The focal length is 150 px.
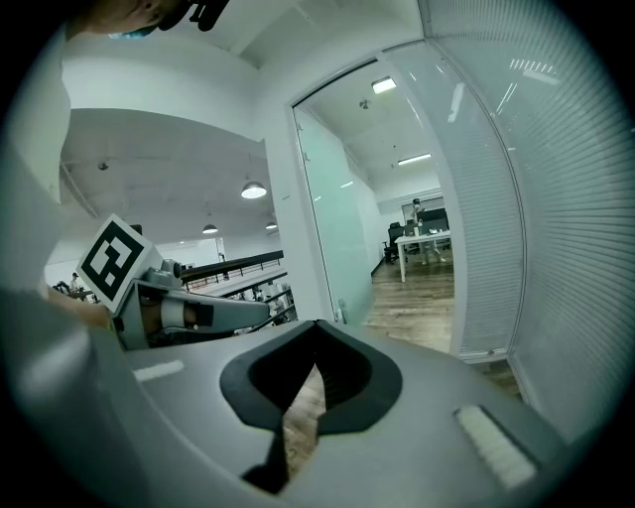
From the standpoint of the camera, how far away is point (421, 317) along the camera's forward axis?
1.387 meters

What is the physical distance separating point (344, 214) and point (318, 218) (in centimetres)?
48.4

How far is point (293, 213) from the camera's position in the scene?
4.069 feet

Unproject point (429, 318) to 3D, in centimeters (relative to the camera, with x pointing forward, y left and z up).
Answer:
(132.0, -118.9, -76.9)

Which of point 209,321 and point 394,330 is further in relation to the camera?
point 394,330

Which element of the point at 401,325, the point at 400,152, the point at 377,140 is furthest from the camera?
the point at 400,152

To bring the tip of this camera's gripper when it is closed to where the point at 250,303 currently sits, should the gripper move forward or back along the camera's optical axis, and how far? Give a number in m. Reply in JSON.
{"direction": "forward", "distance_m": 0.035}

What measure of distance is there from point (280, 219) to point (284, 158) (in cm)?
56.7

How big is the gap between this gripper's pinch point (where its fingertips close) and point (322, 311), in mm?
1202

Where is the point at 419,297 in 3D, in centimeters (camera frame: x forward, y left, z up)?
(185.8, -143.1, -70.5)

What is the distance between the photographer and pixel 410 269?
10.758ft

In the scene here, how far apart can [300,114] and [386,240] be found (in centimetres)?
480.1

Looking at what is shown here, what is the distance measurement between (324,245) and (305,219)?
10.44 inches

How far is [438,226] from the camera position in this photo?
2.528 metres

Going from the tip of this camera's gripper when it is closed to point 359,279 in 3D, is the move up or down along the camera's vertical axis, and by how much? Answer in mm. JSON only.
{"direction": "down", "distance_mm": 306}

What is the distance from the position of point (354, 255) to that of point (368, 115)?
3302 mm

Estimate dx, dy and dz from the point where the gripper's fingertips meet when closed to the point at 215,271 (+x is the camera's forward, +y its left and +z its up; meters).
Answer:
(0.798, 0.699, -0.108)

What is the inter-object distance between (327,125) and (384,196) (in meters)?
3.121

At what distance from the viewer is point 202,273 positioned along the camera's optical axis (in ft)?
2.713

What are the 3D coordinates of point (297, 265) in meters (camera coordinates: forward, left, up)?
(1.283, 0.189, -0.151)

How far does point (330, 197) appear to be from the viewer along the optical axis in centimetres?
142.3

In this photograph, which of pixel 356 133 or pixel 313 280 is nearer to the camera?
pixel 313 280

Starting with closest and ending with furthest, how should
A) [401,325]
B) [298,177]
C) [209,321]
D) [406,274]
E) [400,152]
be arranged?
[209,321], [298,177], [401,325], [406,274], [400,152]

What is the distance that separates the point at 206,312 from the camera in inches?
4.25

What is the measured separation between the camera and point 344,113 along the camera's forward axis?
2568mm

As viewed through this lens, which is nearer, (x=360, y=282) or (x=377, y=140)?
(x=360, y=282)

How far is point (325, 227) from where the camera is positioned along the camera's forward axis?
50.20 inches
